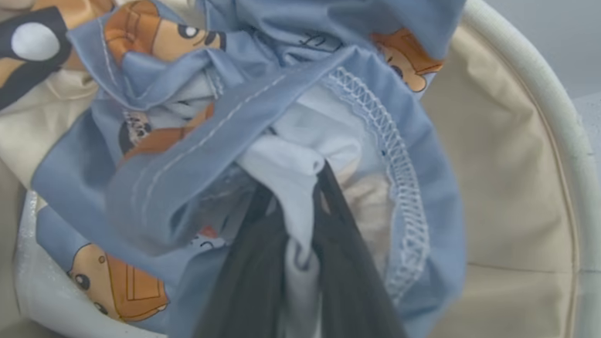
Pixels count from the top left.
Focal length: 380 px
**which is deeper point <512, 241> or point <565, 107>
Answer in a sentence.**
I'd go with point <512, 241>.

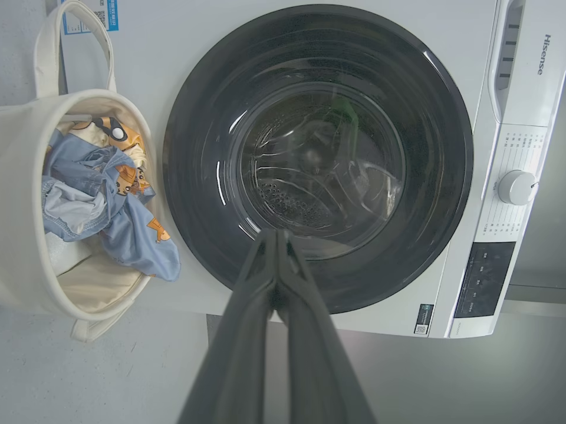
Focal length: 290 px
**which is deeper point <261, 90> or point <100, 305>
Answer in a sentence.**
I'd go with point <261, 90>.

